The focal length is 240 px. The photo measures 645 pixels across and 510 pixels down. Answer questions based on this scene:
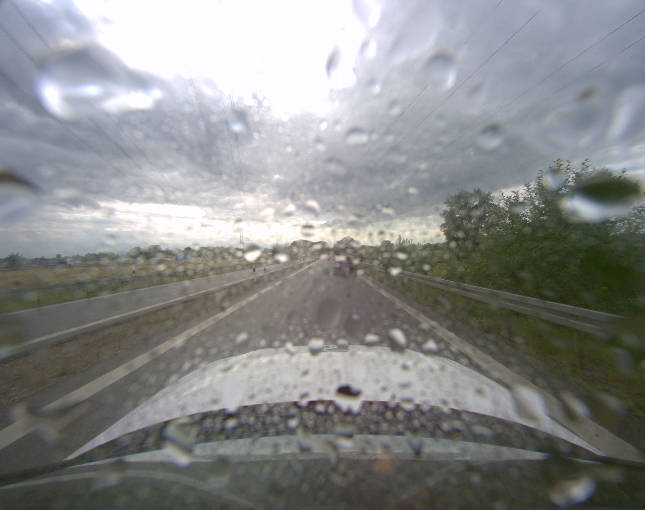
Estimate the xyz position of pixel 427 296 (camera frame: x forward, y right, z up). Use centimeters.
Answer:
(830, 344, -146)

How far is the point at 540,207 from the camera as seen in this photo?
5998 mm

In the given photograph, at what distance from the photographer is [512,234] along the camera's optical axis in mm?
6749

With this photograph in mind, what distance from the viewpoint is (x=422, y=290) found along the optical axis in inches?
359

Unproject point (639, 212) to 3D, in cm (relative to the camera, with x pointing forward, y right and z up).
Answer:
(503, 650, 85)

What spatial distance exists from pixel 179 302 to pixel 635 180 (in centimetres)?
1333

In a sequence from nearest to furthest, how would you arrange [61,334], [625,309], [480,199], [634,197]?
1. [625,309]
2. [61,334]
3. [634,197]
4. [480,199]

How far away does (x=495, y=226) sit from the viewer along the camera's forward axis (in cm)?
750

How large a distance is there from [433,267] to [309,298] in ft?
30.7

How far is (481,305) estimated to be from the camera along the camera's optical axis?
6488mm

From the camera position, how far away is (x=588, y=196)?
5.32 m

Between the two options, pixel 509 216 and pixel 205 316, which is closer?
pixel 205 316

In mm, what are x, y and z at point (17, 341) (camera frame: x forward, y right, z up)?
(4834, -6195, -1727)

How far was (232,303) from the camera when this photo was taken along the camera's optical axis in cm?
722

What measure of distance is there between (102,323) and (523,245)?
10.9 meters

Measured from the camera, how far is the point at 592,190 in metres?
5.25

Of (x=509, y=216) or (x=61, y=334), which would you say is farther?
(x=509, y=216)

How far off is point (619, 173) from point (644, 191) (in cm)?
58

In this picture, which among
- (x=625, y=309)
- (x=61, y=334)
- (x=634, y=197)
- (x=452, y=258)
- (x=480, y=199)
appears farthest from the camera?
(x=480, y=199)

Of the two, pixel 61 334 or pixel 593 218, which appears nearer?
pixel 61 334

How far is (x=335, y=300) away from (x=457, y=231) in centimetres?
7831

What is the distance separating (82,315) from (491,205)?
13.5m

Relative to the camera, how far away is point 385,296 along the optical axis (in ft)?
28.0
